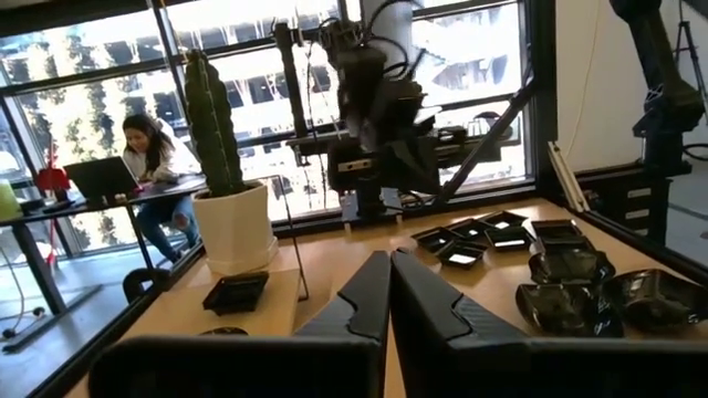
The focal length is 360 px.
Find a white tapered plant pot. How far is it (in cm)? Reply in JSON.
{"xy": [239, 241], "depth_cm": 61.5}
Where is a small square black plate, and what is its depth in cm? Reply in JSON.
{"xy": [510, 239], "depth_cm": 56.2}
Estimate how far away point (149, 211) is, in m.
2.45
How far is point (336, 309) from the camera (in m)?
0.07
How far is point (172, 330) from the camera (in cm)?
40.2
